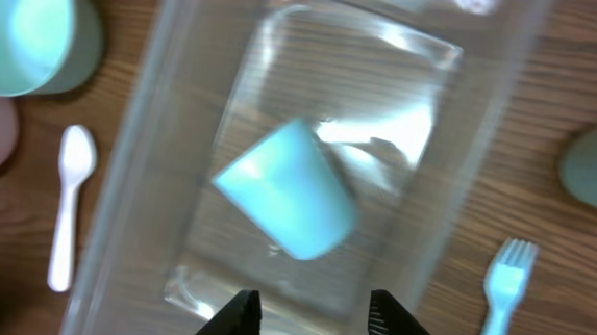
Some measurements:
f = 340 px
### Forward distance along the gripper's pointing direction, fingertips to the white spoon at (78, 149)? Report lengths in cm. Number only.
21.4

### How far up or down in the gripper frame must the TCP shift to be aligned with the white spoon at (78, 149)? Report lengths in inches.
down: 0.9

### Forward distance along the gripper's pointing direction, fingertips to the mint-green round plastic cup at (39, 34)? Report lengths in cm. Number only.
26.4

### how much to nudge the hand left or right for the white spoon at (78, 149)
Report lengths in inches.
left: 8.2

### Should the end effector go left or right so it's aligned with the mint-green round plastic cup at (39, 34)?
left

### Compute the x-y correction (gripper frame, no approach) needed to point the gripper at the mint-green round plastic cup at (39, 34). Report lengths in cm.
left: 25.0, up: 7.0

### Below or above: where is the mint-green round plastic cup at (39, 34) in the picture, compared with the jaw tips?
above

